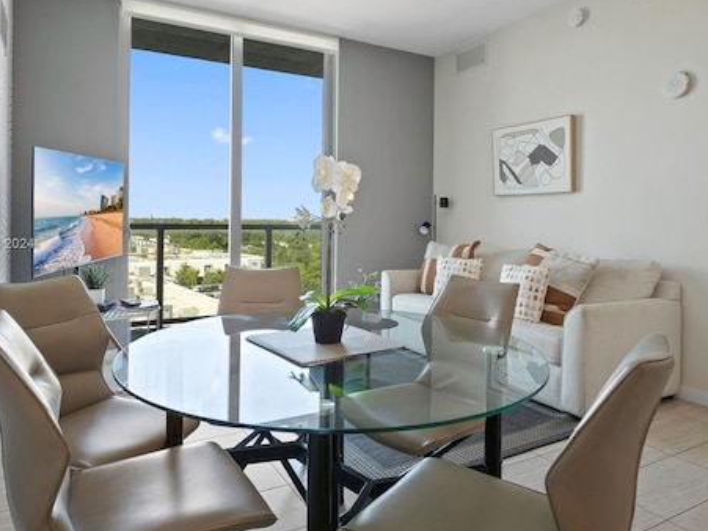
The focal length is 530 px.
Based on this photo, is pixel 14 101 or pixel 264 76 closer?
pixel 14 101

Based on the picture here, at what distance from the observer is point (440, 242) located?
17.4 feet

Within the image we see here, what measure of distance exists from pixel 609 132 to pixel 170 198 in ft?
11.0

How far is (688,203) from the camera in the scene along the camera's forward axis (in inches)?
132

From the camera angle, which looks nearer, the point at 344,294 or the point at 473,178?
the point at 344,294

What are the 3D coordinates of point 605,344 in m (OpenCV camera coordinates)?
(1.39, 0.44, 3.01)

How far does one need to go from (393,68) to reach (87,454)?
4458 mm

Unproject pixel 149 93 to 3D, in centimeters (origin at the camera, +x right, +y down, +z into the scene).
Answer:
(-164, -138, 415)

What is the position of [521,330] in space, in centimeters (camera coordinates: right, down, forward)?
(103, 40, 334)

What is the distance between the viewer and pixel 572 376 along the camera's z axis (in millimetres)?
3003

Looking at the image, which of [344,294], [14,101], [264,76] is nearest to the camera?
[344,294]

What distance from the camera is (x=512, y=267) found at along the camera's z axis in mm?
3765

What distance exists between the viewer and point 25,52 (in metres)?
3.50

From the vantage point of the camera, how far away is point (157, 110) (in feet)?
13.7

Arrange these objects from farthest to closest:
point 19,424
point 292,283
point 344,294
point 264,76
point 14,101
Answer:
point 264,76, point 14,101, point 292,283, point 344,294, point 19,424

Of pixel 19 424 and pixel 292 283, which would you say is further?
pixel 292 283

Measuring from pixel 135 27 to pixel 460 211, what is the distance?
10.5ft

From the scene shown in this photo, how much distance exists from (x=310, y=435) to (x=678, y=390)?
3.08 meters

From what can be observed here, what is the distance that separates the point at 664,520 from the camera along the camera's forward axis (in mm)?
2080

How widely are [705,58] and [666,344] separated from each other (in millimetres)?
2951

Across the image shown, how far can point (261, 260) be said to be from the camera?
15.6ft

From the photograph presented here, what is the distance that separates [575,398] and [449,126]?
3014mm

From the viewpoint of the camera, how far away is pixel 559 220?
4.14 m
